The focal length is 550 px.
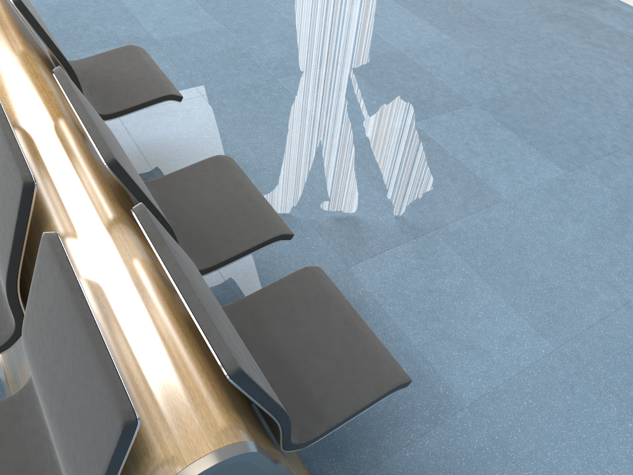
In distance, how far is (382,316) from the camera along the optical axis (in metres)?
2.19

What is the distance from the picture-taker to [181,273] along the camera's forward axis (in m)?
1.09

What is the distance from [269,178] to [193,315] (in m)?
1.72

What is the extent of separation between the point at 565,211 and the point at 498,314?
33.4 inches

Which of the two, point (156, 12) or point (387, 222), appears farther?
point (156, 12)

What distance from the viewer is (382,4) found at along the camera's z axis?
4.32 metres

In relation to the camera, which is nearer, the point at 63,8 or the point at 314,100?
the point at 314,100

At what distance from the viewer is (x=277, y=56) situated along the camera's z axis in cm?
357

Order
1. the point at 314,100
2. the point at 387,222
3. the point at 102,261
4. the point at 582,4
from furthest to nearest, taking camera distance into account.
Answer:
the point at 582,4, the point at 387,222, the point at 314,100, the point at 102,261

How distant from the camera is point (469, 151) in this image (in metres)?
3.04

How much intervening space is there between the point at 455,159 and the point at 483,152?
7.9 inches

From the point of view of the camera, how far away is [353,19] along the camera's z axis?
6.25 feet

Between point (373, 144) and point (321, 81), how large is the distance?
1.23 ft

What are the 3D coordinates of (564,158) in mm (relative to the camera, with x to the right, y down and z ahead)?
(1394, -444, 3087)

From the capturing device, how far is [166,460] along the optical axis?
0.95 m

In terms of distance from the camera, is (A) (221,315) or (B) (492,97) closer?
(A) (221,315)

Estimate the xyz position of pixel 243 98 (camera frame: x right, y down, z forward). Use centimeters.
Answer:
(-42, -81, 319)

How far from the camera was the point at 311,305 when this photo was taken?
1.68m

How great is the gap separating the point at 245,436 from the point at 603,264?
6.90 feet

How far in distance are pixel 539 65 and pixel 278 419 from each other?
3522 millimetres

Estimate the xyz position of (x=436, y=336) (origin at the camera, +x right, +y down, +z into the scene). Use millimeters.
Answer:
(471, 386, 2145)

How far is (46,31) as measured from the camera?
6.71 ft

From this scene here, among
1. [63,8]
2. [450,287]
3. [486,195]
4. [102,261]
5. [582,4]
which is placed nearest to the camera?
[102,261]
